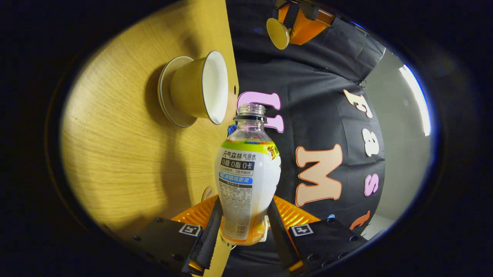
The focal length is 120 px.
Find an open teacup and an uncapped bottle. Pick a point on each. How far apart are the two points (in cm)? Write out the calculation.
Open teacup: pixel (198, 89), depth ≈ 10.1 cm
Uncapped bottle: pixel (247, 172), depth ≈ 9.2 cm
Difference across the image ≈ 9.6 cm
Depth difference = 10.1 - 9.2 = 0.9 cm
Distance = √(difference across the image² + depth difference²) = √(9.6² + 0.9²) = 9.6 cm
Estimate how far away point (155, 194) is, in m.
0.093
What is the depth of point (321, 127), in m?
0.685
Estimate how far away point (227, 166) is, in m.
0.095
